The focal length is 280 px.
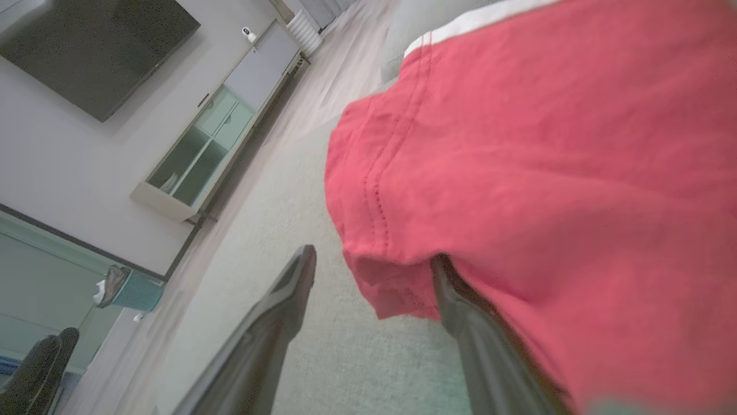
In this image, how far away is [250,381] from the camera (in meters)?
0.061

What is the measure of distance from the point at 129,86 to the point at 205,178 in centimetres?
80.3

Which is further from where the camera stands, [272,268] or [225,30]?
[225,30]

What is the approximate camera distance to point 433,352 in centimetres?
13.7

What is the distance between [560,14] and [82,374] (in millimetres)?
3260

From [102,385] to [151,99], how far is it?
1996mm

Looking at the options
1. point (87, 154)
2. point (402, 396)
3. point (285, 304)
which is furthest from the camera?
point (87, 154)

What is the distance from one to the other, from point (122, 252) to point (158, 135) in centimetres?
87.3

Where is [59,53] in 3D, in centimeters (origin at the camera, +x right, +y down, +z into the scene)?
(-192.1, -109.3, 161.8)

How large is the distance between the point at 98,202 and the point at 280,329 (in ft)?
7.846

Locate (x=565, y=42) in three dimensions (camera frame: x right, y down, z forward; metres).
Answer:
(0.070, -0.067, 0.098)

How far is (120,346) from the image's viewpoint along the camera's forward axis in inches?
74.51

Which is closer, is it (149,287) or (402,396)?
(402,396)

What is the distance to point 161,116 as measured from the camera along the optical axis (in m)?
2.074

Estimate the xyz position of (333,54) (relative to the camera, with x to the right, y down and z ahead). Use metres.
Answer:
(-0.306, -1.508, 2.410)

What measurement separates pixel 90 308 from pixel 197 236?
1028 mm

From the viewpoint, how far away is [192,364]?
0.323m

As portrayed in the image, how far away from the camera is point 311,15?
3447 mm

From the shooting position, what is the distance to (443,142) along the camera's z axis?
11.0 centimetres

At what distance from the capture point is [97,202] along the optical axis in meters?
1.737

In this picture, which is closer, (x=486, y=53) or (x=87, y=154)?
(x=486, y=53)

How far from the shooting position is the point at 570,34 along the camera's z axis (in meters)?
0.098

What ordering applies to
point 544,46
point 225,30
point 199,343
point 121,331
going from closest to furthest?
1. point 544,46
2. point 199,343
3. point 121,331
4. point 225,30
